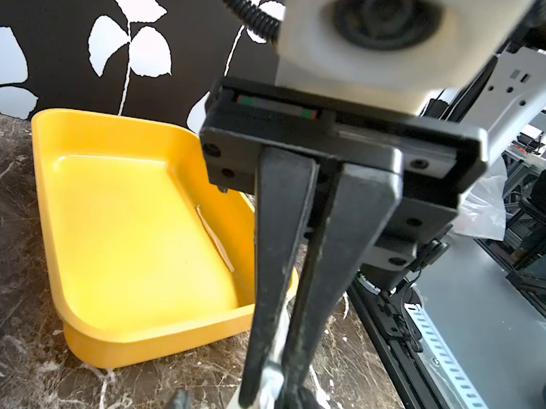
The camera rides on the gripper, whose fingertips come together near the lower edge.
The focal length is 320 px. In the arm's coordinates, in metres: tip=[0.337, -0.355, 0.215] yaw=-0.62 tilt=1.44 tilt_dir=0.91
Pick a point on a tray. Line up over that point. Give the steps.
Tray: at (133, 333)
Where the gripper would land: below the picture
Gap right in the picture ≈ -0.041 m
Gap up in the picture ≈ 0.104 m
Picture right, in the arm's axes = (cos(yaw), sin(yaw)) = (cos(-0.62), sin(-0.62)) = (0.814, -0.581)
Picture up, in the arm's axes = (-sin(yaw), cos(yaw)) = (0.581, 0.814)
Move = gap right × picture right + gap up × picture up = -0.041 × (0.814, -0.581) + 0.104 × (0.581, 0.814) = (0.027, 0.108) m
New position = tip + move = (0.337, -0.355) + (0.027, 0.108) = (0.364, -0.247) m
Length of the move = √(0.027² + 0.108²) = 0.111 m
Lined up before moving (within 0.02 m)? 0.111 ≥ 0.02, so no
